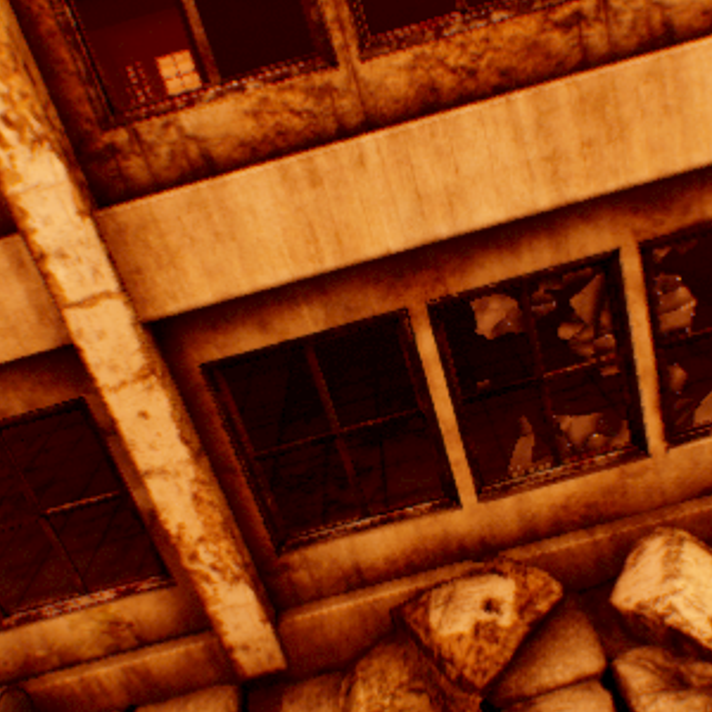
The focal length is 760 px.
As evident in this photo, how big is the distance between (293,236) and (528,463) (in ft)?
10.3

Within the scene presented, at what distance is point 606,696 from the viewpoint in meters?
4.52

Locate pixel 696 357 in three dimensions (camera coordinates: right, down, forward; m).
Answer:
(3.39, 0.02, 7.27)

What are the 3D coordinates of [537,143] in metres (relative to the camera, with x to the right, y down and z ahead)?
(1.05, -1.21, 4.33)

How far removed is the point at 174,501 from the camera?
5068mm

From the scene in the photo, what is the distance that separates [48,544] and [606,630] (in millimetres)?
5444

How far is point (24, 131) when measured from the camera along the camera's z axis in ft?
13.9

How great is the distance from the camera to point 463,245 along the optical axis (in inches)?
184

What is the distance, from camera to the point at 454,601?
208 inches

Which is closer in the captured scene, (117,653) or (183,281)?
(183,281)

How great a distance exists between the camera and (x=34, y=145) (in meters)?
4.26

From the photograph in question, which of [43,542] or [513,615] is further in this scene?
[43,542]

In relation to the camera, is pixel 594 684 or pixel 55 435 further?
pixel 55 435

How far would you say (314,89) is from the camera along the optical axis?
435 centimetres

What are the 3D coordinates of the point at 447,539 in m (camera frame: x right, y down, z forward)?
(0.68, 1.35, 5.45)

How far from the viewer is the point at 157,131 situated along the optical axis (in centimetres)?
443

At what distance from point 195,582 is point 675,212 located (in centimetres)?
401

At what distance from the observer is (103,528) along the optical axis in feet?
25.2

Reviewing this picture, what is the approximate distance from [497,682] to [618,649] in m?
0.83

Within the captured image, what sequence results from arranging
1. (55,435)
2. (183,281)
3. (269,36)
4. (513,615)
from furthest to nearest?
(269,36) → (55,435) → (513,615) → (183,281)

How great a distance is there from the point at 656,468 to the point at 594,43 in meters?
2.87

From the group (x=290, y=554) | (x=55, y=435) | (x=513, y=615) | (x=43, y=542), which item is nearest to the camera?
(x=513, y=615)

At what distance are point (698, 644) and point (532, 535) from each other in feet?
4.57
